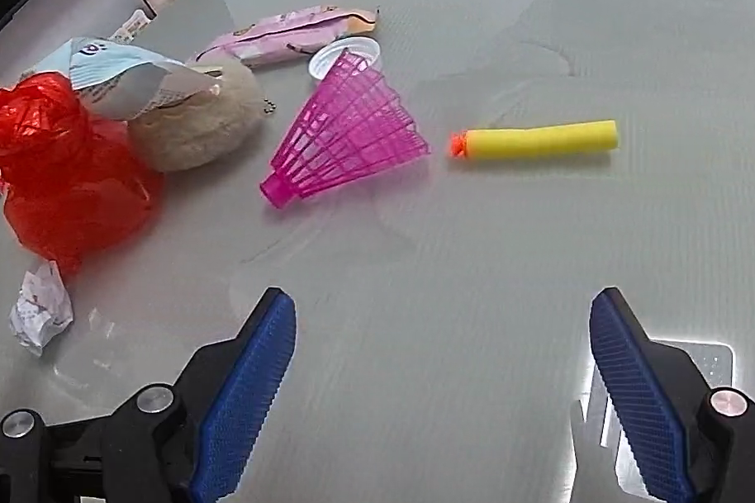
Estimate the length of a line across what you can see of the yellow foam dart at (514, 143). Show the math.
True size ≈ 7.1 cm
Endpoints: (449, 148), (618, 136)
Apparent size = sqrt((618 - 449)^2 + (148 - 136)^2) = 169 px
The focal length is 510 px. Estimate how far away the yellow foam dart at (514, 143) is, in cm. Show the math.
Depth = focal length * true size / apparent size = 510 * 7.1 / 169 = 21.4 cm
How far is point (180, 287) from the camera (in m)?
0.198
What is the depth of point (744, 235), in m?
0.171
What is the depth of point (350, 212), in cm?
21.0
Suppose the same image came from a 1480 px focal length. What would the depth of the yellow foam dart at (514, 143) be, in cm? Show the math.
Depth = focal length * true size / apparent size = 1480 * 7.1 / 169 = 62.2 cm
